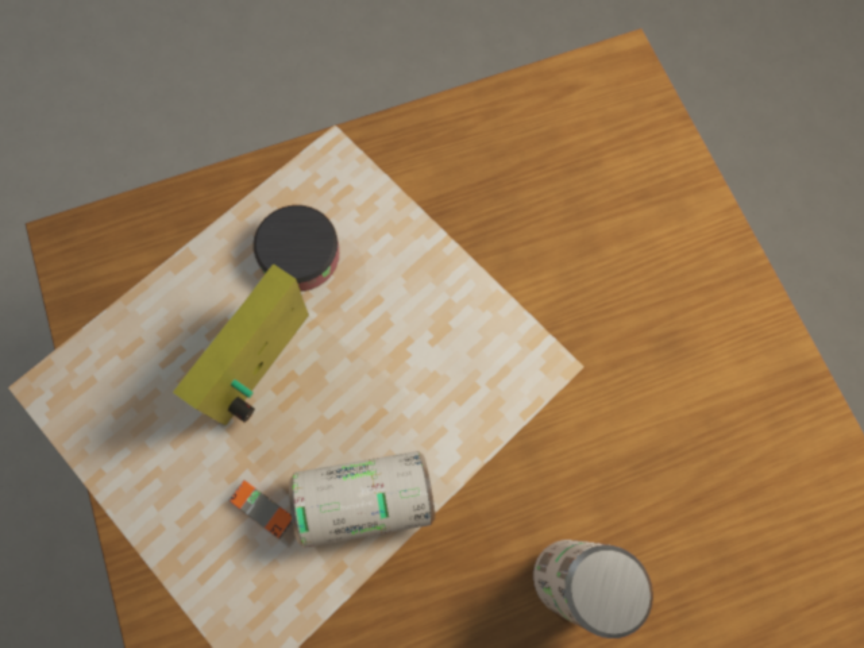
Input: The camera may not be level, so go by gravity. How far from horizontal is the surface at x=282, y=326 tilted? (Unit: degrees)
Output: 90
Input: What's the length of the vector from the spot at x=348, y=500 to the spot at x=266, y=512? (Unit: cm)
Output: 9.7
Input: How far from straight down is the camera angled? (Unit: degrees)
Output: 16
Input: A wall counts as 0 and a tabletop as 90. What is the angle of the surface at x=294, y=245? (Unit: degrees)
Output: 90
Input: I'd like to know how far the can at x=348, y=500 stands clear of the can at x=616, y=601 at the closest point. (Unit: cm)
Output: 10.1
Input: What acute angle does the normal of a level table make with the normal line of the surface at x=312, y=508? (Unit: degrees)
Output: 3
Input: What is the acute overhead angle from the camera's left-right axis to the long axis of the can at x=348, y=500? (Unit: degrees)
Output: 11
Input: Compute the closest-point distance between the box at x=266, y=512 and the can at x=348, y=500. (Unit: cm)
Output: 0.5
